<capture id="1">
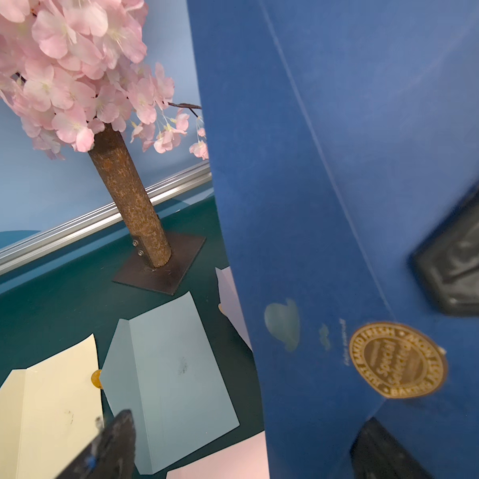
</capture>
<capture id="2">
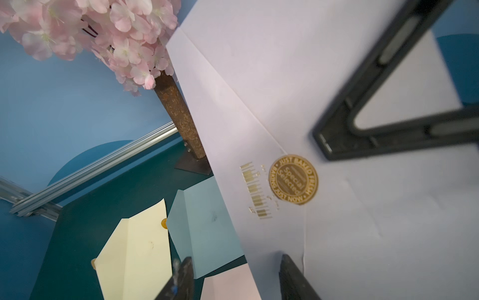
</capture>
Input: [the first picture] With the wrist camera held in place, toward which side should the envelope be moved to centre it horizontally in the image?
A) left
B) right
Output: B
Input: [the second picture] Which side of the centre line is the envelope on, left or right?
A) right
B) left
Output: B
